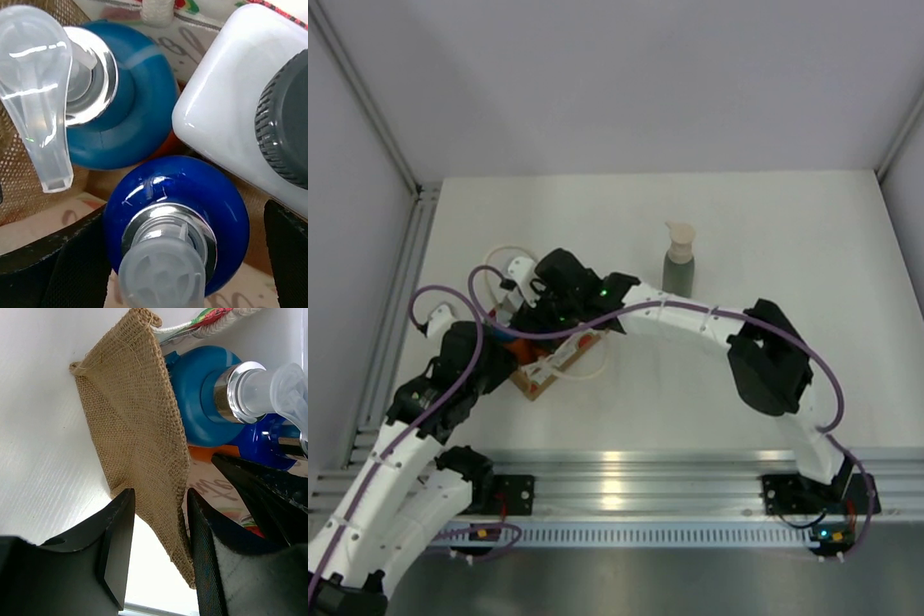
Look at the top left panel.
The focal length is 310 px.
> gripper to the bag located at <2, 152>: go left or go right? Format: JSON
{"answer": "left"}
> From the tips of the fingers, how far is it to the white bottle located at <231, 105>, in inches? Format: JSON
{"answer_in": 2.9}
